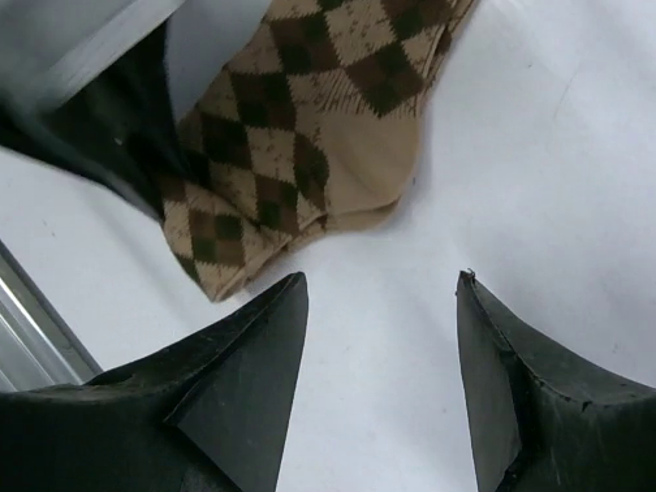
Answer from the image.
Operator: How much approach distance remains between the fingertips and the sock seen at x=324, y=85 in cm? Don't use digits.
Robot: Eleven centimetres
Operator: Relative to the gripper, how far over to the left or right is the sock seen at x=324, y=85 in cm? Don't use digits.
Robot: Three centimetres to the left
